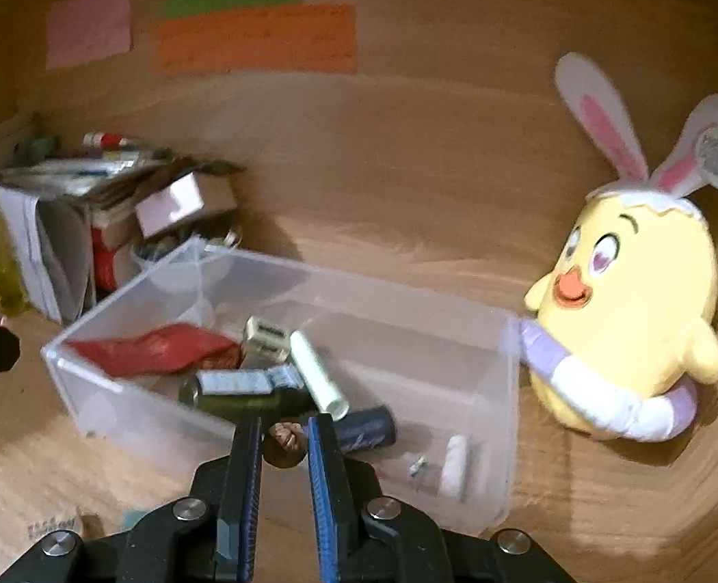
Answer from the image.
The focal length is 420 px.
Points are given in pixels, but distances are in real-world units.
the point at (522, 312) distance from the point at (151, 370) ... 330 mm
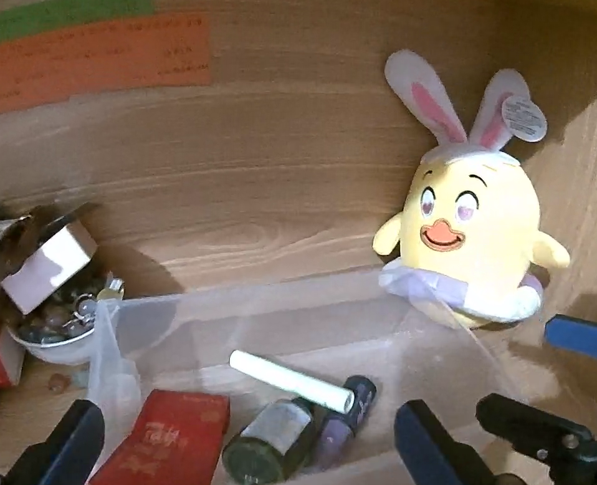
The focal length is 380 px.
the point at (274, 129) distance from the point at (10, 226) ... 241 mm
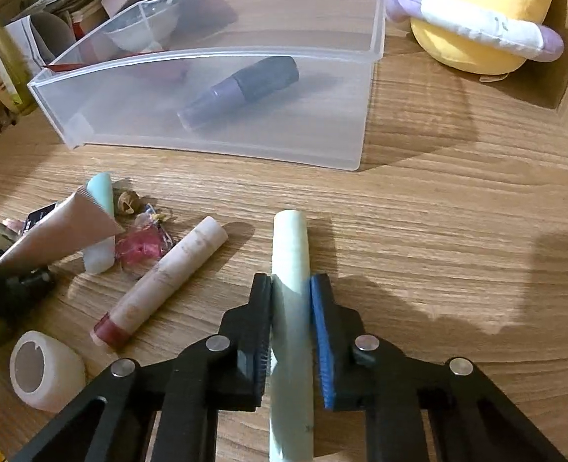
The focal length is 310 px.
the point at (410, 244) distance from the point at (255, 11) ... 242 mm
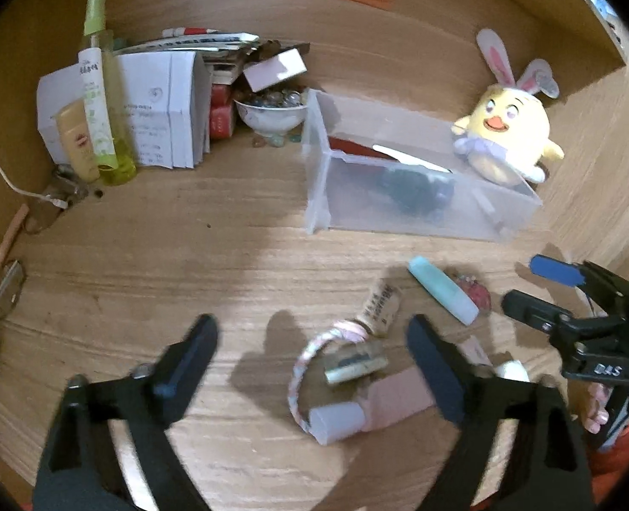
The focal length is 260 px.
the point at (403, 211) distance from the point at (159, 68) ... 263 mm
